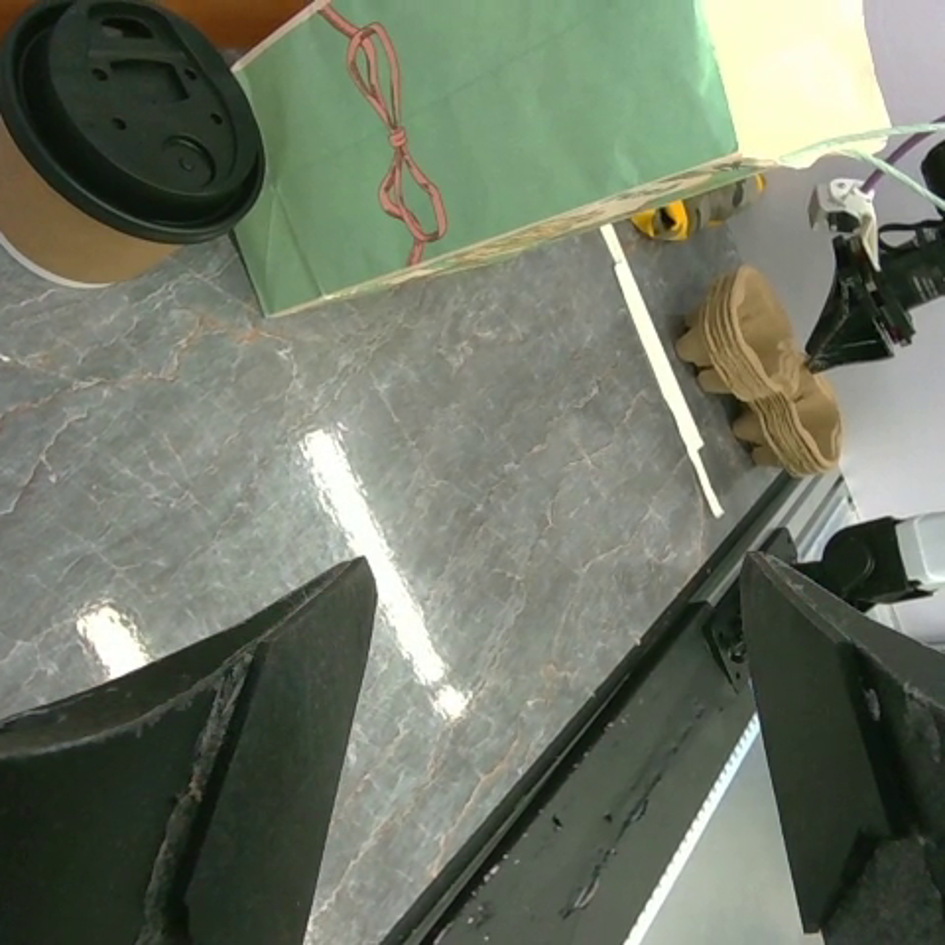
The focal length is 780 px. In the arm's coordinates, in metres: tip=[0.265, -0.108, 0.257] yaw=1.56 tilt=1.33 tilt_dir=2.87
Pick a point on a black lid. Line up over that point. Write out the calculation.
Black lid: at (128, 113)
Going straight down, the gripper lands at: (119, 665)
Error right in the picture ≈ -0.060 m
Error up in the picture ≈ 0.172 m
Picture right, in the arm's axes = (cos(yaw), sin(yaw)) = (cos(1.56), sin(1.56)) = (0.011, 1.000)
Picture up, in the arm's axes = (-sin(yaw), cos(yaw)) = (-1.000, 0.011)
Move = error right × picture right + error up × picture up = -0.060 × (0.011, 1.000) + 0.172 × (-1.000, 0.011) = (-0.173, -0.058) m
Goal = tip + move = (0.265, -0.108) + (-0.173, -0.058) = (0.092, -0.166) m
Distance to move = √((-0.173)² + (-0.058)²) = 0.182 m
Lined up to begin with (within 0.02 m)? 0.182 ≥ 0.02, so no
